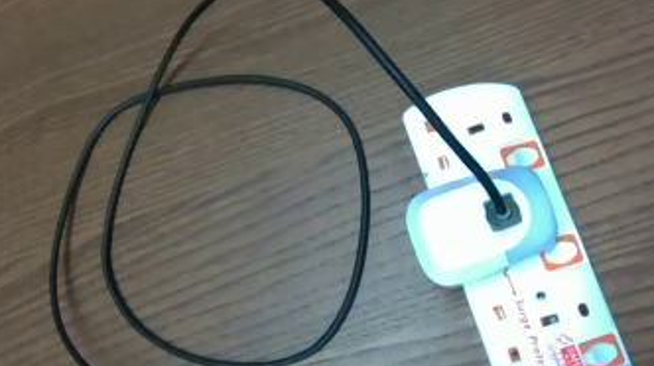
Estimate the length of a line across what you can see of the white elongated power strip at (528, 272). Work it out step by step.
True size ~ 6.4 cm
Edges: (467, 295), (586, 252)
Apparent size = sqrt((586 - 467)**2 + (295 - 252)**2) = 127 px
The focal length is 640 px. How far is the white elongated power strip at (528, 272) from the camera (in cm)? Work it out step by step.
Depth = focal length * true size / apparent size = 640 * 6.4 / 127 = 32.3 cm
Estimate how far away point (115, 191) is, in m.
0.430
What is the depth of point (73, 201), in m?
0.440
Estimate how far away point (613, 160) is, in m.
0.350
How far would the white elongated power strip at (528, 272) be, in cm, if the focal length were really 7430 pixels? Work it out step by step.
Depth = focal length * true size / apparent size = 7430 * 6.4 / 127 = 374.4 cm
